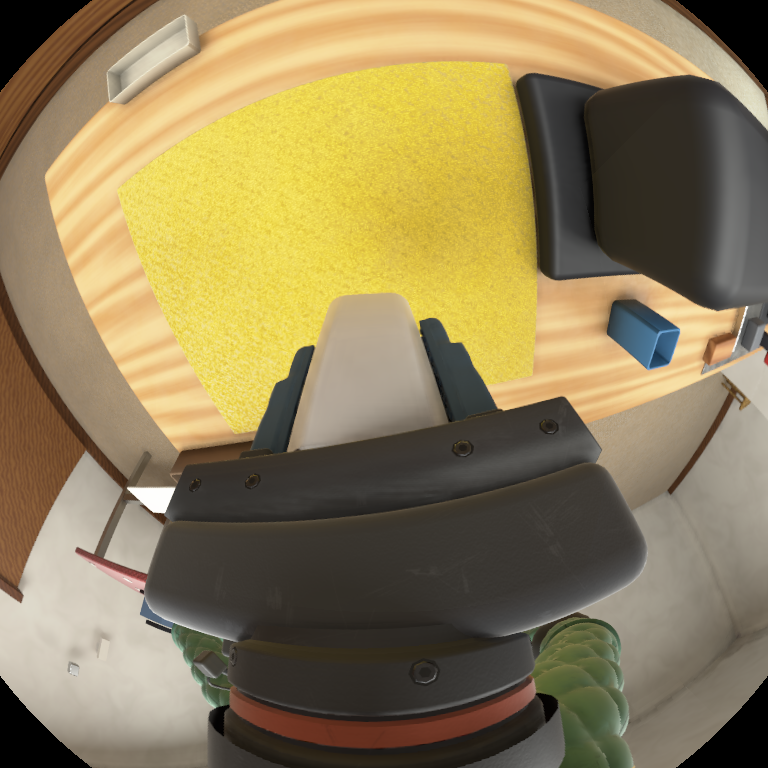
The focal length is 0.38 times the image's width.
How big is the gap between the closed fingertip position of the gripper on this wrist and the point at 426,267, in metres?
0.184

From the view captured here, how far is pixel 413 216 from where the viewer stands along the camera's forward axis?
10.19 inches

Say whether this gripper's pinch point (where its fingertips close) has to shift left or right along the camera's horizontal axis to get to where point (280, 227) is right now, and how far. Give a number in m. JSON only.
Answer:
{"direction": "left", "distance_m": 0.099}

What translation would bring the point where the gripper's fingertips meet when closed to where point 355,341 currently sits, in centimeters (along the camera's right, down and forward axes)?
(-0.4, 0.2, -3.6)

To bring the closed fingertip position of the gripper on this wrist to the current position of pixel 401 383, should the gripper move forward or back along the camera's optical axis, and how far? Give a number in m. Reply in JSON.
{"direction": "back", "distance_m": 0.060}

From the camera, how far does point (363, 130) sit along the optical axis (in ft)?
0.667

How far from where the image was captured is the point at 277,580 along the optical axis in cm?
4.2

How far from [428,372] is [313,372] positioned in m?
0.041

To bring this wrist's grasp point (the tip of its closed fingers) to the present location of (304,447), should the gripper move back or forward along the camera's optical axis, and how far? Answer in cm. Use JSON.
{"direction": "back", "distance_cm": 8.0}

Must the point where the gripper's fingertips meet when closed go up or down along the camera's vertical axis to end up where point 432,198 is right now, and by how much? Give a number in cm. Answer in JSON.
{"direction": "up", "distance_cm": 16.7}

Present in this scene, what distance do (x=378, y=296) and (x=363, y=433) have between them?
104 mm

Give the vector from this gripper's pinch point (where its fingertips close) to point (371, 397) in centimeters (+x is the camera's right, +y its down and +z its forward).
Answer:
(0.4, 2.3, -6.5)

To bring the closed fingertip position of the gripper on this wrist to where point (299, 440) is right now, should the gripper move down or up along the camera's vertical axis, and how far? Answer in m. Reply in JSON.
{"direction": "down", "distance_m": 0.034}

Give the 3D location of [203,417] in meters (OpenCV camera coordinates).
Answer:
(-0.294, 0.055, 0.409)

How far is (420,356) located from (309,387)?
4.2cm

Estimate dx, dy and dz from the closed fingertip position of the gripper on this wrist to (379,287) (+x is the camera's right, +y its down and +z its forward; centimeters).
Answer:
(0.3, -8.6, 15.2)

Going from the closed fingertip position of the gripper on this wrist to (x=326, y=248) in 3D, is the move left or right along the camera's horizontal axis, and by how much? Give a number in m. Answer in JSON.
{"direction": "left", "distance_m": 0.052}

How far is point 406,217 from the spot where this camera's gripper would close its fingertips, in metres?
0.186

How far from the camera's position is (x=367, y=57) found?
154mm

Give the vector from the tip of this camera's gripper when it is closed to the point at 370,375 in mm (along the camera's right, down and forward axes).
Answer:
(3, 16, -56)
